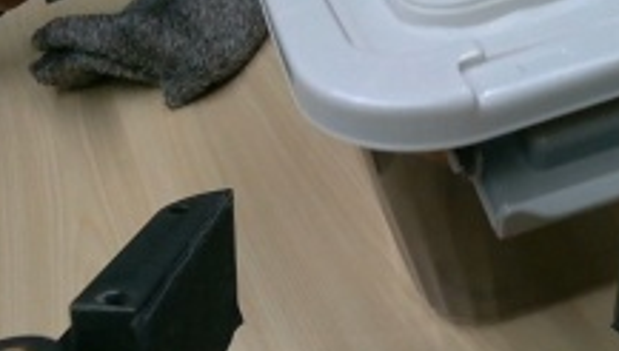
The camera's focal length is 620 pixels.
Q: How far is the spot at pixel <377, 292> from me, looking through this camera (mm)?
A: 268 millimetres
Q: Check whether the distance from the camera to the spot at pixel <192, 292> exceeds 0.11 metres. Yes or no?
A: No
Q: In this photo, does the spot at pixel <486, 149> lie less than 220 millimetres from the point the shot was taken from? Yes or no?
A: Yes
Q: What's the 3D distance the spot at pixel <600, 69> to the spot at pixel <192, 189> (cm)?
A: 25.4 centimetres
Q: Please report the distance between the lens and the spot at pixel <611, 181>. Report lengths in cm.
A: 13.9 centimetres
